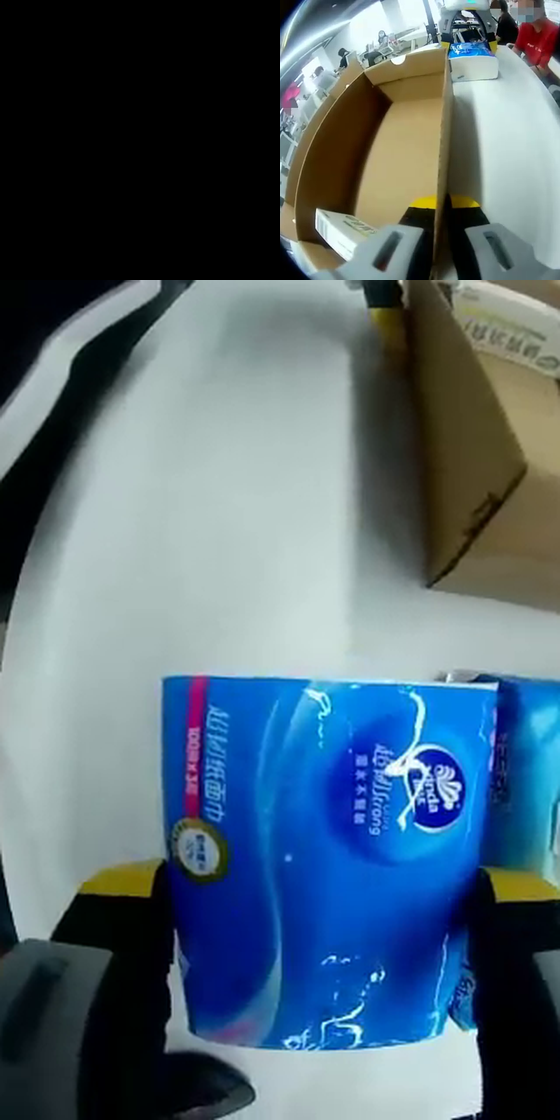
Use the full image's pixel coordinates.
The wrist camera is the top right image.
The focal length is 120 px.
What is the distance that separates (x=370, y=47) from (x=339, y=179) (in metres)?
3.88

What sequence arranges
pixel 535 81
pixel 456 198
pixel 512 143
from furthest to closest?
1. pixel 535 81
2. pixel 512 143
3. pixel 456 198

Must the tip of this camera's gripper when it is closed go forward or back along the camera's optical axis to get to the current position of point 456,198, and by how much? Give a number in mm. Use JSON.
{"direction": "back", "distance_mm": 27}

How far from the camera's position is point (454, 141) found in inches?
6.29

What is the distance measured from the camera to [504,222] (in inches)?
3.36

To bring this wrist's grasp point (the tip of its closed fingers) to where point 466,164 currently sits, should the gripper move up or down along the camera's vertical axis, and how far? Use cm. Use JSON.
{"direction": "up", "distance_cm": 2.3}

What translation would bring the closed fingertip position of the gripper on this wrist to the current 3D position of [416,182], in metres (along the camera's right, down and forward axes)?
(-0.024, -0.002, 0.022)

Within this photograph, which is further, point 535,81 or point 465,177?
point 535,81

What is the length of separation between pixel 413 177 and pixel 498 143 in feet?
0.38

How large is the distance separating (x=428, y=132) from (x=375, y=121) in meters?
0.12

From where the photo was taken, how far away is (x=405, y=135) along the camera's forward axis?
0.19 meters

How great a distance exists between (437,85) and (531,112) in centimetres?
16.9

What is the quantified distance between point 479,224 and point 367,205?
151 mm

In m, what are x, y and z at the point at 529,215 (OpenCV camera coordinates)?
(0.115, 0.084, 0.075)

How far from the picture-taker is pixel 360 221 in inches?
5.11

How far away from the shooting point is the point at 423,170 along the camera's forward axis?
0.491 ft

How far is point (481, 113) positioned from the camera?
16.9cm

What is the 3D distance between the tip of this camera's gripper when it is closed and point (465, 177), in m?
0.04

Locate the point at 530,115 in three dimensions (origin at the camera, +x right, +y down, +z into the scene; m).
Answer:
(0.173, -0.042, 0.136)

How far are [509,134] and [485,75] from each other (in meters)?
0.14

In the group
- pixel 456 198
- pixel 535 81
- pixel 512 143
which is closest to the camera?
pixel 456 198

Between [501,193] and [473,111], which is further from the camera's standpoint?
[473,111]

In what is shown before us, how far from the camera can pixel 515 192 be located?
97 mm

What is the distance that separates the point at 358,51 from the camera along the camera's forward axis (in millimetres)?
2639

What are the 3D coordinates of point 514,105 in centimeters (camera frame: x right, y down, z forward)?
(15.3, -5.9, 15.6)

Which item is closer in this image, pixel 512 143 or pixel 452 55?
pixel 512 143

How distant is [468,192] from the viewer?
12.0 cm
